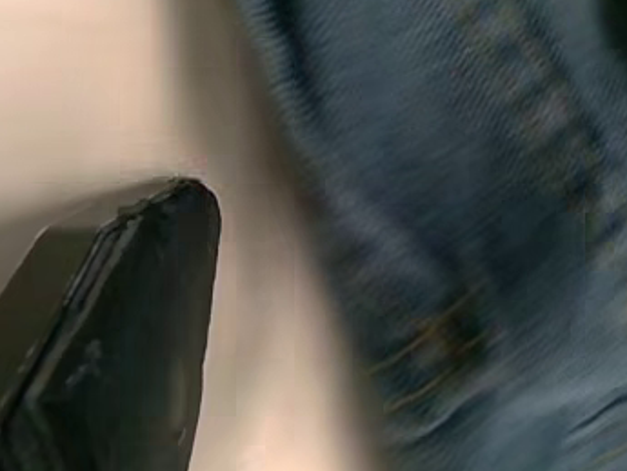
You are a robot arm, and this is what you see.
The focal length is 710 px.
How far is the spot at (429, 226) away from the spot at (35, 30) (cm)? roughly 5.8 centimetres
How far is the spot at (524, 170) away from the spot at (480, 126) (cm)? roughly 1.0 centimetres
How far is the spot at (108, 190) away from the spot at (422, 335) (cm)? roughly 4.7 centimetres
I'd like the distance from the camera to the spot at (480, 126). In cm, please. That's 10.8 centimetres.
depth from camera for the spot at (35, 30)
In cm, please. Maybe 8.8 centimetres.
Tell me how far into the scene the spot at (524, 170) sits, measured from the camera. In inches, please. I'd estimate 4.3 inches.
